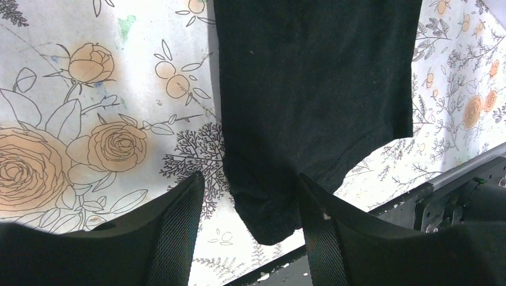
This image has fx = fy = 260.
Compute the lateral displacement of the black cloth at <317, 53> from the center of the fingertips.
Best guess: 4.3 cm to the right.
From where this photo was taken, how far away is the black cloth at <317, 53>?
I'd estimate 16.5 cm.
